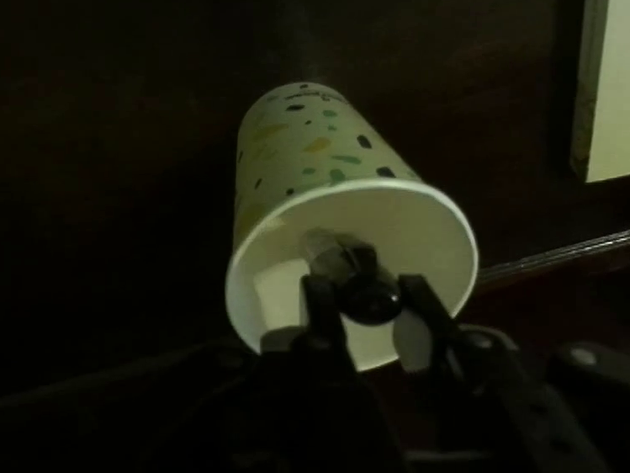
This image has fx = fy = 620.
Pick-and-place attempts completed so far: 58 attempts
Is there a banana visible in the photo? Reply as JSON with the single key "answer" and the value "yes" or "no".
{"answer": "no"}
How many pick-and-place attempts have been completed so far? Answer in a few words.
58 attempts
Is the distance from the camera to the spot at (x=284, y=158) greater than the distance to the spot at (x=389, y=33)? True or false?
false
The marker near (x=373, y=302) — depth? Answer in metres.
0.163
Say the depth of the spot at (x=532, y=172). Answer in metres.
0.336
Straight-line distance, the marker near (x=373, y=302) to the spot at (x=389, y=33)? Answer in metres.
0.156
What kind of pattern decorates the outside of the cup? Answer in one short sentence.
It has scattered irregular spots in green, yellow and dark tones.
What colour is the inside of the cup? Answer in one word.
White
